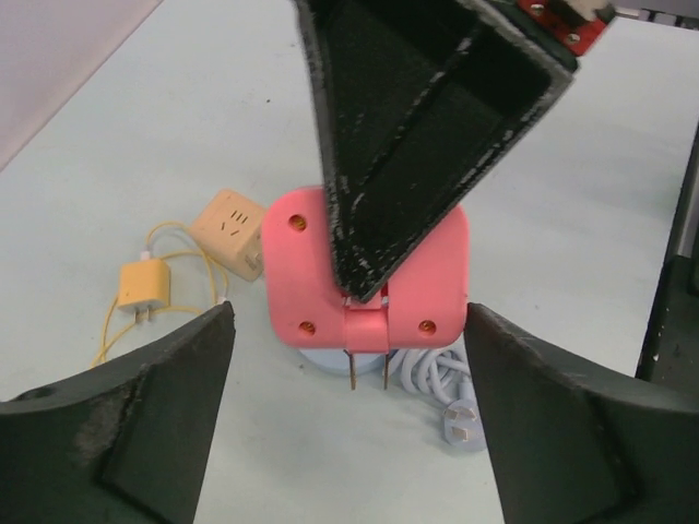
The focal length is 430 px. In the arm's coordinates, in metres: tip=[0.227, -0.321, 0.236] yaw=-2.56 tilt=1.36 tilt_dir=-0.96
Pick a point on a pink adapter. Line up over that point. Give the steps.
Pink adapter: pixel (297, 274)
Where the gripper would land: (347, 315)
Error right in the image ≈ -0.013 m
Error up in the image ≈ 0.009 m
Image right, in the arm's axes = (cos(yaw), sin(yaw)) = (cos(-2.56), sin(-2.56)) = (-0.836, -0.549)
Image up, in the arm's axes = (-sin(yaw), cos(yaw)) = (0.549, -0.836)
Move = error right × image right + error up × image up = -0.013 × (-0.836, -0.549) + 0.009 × (0.549, -0.836) = (0.016, 0.000) m
Goal = tip + move = (0.227, -0.321) + (0.016, 0.000) = (0.243, -0.321) m
Length of the move = √(0.016² + 0.000²) = 0.016 m
Lined up before the move (within 0.02 m)? 0.016 < 0.02, so yes
